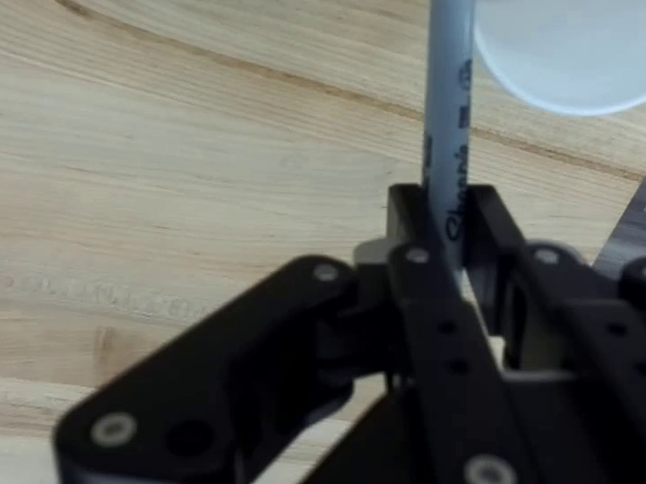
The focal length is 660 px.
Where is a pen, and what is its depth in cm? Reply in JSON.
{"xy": [449, 80], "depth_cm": 15.8}
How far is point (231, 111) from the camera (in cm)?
29.4
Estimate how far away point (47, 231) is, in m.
0.307
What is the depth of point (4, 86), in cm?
27.4
